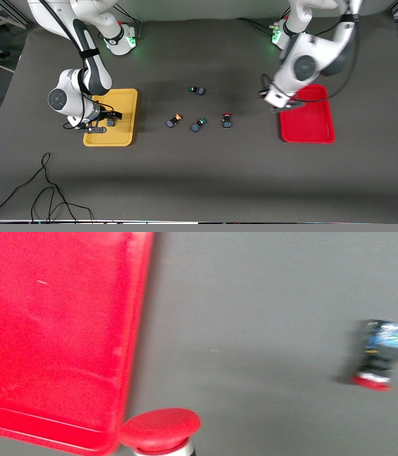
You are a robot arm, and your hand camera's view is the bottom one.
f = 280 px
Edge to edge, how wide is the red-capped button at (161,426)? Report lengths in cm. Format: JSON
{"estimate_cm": 3.8}
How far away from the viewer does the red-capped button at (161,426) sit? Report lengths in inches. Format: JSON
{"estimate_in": 5.0}
